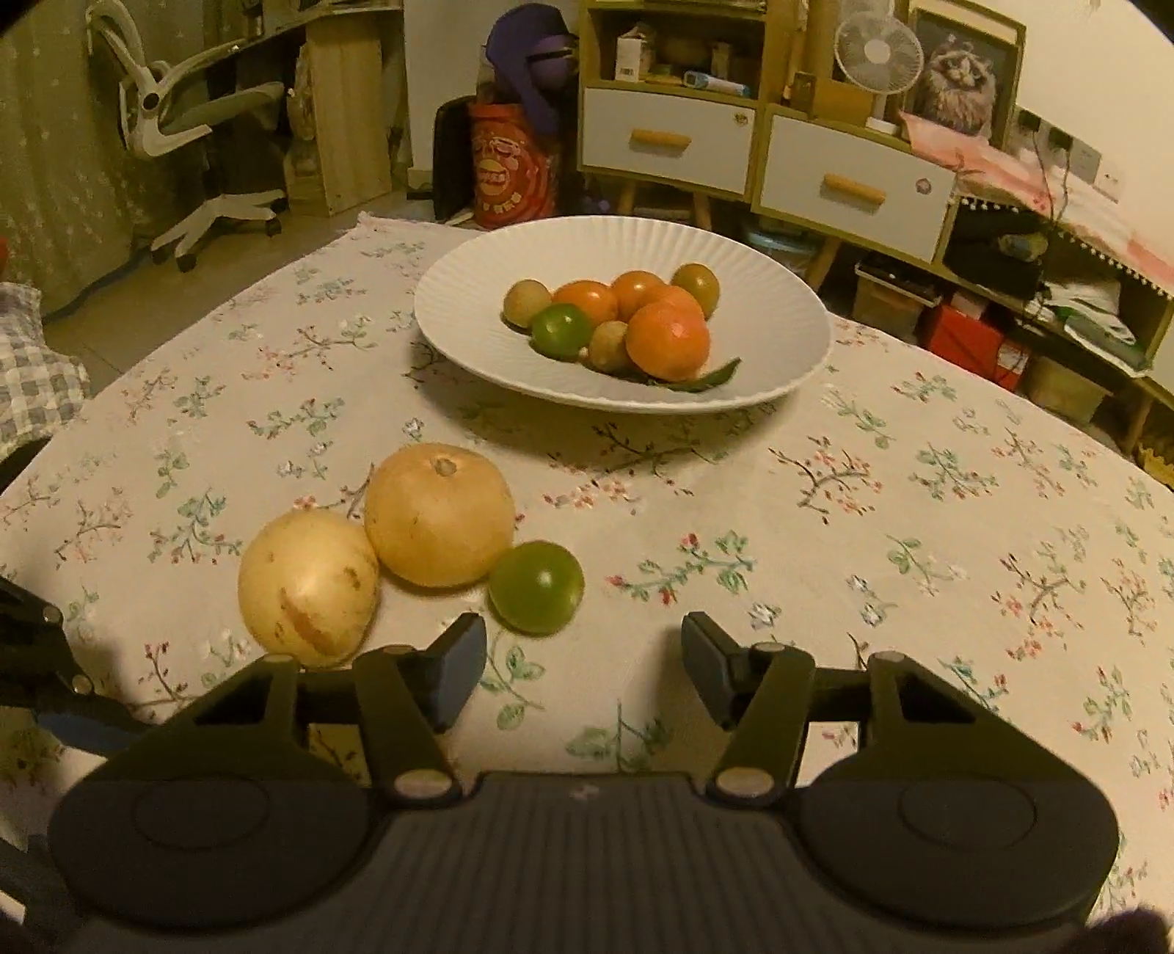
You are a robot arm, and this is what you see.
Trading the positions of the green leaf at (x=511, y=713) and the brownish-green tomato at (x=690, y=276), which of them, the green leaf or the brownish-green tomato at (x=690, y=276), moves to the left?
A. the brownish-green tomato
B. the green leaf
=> A. the brownish-green tomato
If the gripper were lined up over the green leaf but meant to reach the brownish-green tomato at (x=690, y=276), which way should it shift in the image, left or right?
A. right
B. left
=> A. right
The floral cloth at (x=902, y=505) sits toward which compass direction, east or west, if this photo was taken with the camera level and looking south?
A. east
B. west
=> B. west
